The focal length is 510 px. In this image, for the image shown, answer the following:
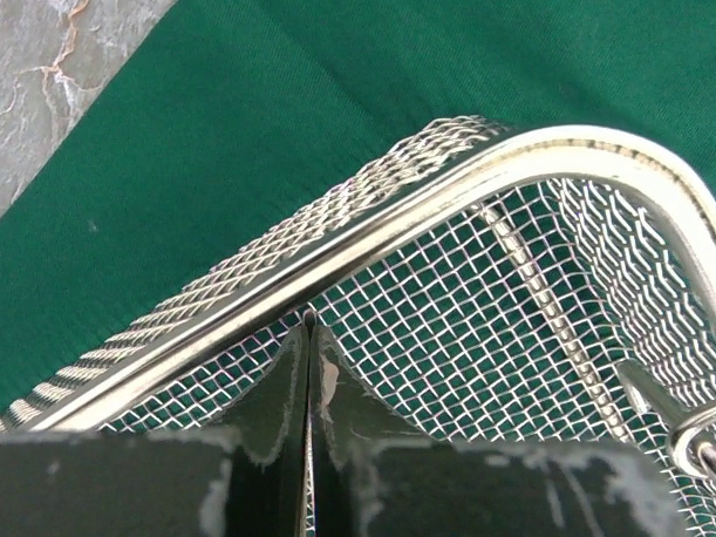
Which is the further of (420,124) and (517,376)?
(517,376)

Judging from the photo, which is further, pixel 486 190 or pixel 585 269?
pixel 585 269

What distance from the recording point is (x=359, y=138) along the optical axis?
136mm

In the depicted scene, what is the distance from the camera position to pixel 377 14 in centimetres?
12.5

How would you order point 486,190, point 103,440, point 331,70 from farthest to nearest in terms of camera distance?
point 331,70 > point 486,190 > point 103,440

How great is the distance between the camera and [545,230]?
0.146 meters

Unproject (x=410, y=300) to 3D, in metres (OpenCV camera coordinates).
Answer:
(0.015, 0.009, 0.149)

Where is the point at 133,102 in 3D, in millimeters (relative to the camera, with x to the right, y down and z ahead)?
(-60, -44, 129)

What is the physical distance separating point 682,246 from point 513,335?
82 millimetres

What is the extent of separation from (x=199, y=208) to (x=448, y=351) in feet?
0.283

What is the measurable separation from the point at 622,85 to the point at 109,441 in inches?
5.73

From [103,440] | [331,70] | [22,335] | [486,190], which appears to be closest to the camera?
[103,440]

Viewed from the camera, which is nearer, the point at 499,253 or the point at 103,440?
the point at 103,440

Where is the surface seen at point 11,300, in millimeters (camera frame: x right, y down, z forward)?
(-107, 10, 148)

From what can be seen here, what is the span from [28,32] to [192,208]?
6.0 cm

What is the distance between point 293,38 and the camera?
0.414ft

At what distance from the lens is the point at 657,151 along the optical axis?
2.84 inches

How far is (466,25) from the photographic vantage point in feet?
0.419

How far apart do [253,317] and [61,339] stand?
105 millimetres

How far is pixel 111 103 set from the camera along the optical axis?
5.08 inches

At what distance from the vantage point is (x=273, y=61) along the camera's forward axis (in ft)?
0.420

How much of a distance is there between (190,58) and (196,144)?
22mm

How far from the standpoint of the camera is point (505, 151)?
0.235ft
